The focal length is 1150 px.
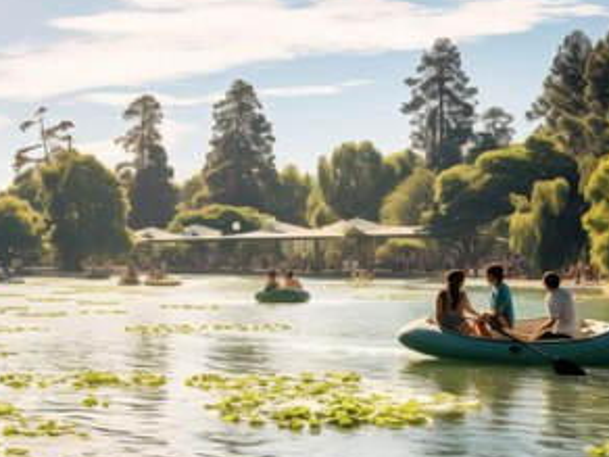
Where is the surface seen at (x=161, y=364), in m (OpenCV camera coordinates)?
(-2.87, 2.72, 22.97)

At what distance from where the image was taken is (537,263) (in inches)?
2950

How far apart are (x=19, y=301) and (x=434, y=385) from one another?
1459 inches

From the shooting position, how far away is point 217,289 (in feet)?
238

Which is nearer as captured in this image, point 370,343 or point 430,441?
point 430,441

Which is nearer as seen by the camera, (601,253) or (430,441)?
(430,441)

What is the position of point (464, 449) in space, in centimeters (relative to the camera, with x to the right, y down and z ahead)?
(176, 246, 1305)

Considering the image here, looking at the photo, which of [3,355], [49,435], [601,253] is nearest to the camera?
[49,435]

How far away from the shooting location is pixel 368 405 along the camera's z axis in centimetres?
1596

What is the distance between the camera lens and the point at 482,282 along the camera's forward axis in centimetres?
8039

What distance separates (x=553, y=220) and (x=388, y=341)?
45.9 m

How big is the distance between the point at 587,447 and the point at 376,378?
7588mm

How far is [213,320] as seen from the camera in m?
38.0

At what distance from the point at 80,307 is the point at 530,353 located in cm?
2875

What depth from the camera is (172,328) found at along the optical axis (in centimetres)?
3355

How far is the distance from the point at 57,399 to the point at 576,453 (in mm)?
7839

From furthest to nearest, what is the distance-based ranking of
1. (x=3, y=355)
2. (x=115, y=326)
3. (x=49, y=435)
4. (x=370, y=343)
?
(x=115, y=326)
(x=370, y=343)
(x=3, y=355)
(x=49, y=435)

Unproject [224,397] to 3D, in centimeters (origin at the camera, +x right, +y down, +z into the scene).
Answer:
(-120, 253, 1720)

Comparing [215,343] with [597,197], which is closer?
[215,343]

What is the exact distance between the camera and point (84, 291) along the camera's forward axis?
6834 cm

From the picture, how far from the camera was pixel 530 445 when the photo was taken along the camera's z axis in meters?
13.4

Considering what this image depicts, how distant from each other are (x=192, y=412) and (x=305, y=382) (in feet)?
12.5

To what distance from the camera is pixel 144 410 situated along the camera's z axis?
16.0 metres
